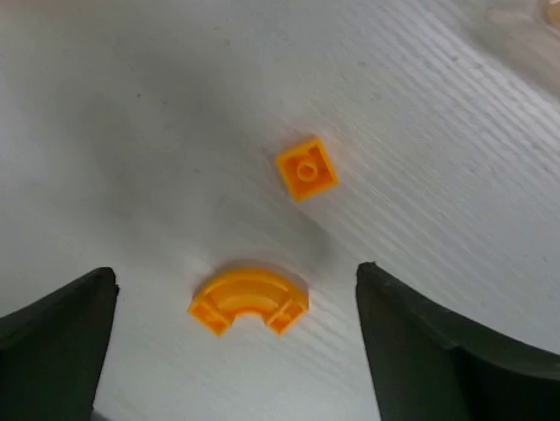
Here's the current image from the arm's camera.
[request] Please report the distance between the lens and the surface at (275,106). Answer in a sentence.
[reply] Along the camera's viewing axis, the surface at (275,106) is 0.158 meters out.
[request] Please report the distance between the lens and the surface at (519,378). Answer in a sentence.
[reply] Along the camera's viewing axis, the surface at (519,378) is 0.063 meters out.
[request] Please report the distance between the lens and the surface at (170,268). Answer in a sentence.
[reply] Along the camera's viewing axis, the surface at (170,268) is 0.176 meters out.
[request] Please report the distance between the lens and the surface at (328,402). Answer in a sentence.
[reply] Along the camera's viewing axis, the surface at (328,402) is 0.191 meters out.
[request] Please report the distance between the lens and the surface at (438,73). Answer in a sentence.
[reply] Along the camera's viewing axis, the surface at (438,73) is 0.153 meters out.
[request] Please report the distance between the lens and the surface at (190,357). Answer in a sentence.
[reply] Along the camera's viewing axis, the surface at (190,357) is 0.187 meters out.
